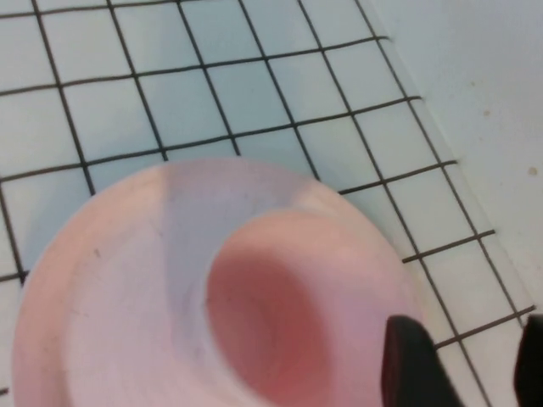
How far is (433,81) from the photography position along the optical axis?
321 mm

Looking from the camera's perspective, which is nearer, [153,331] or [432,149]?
[153,331]

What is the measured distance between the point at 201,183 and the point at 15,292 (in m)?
0.10

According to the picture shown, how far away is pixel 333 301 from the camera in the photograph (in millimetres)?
260

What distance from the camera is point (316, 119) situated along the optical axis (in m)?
0.30

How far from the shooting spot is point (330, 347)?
254 mm

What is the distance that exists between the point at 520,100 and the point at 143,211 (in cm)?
20.6

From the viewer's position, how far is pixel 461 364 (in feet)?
0.89

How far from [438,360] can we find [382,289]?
0.18 metres

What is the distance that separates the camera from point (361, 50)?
0.33 m

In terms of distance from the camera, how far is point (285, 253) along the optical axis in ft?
0.85

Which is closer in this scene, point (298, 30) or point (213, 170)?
point (213, 170)

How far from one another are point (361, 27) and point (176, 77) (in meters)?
0.13

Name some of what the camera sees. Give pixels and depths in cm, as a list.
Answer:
- cup (271, 322): 25.3 cm
- plate (102, 280): 24.0 cm

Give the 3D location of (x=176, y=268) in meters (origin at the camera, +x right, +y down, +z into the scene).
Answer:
(-0.043, 0.029, 0.250)

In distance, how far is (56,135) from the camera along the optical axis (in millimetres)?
263

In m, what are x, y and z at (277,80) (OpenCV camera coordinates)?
(0.008, -0.077, 0.307)
